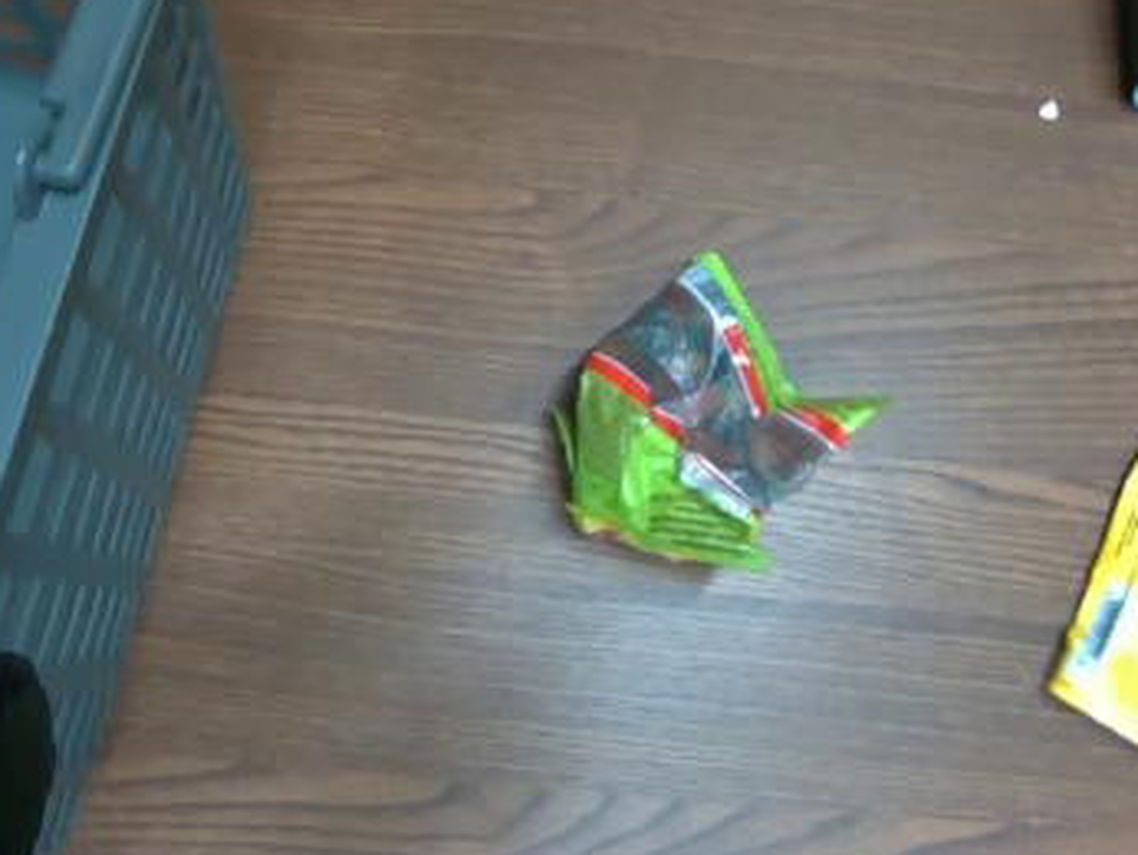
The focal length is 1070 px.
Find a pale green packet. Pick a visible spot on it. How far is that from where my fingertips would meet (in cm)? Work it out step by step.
Where the fingertips would meet: pixel (589, 716), depth ≈ 9.5 cm
Pale green packet: pixel (698, 435), depth ≈ 48.4 cm
Ahead = object depth − fingertip depth = 48.4 − 9.5 = 38.9 cm
Right of the fingertips ≈ 4.6 cm
Down from the fingertips ≈ 1.0 cm
Distance = √(ahead² + right² + down²) = √(38.9² + 4.6² + 1.0²) = 39.2 cm
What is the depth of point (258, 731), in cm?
47.2
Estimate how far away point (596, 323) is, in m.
0.537
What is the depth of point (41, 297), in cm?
24.6
